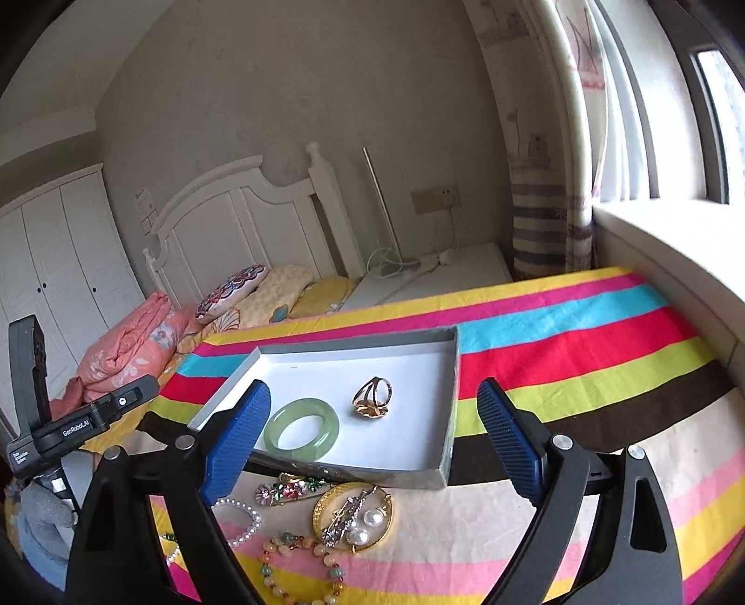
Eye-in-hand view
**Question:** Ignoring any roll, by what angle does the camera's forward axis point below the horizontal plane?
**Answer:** 24°

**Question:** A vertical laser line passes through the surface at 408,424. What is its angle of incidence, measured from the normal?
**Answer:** 0°

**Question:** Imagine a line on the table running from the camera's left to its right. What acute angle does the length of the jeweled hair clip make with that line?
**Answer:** 16°

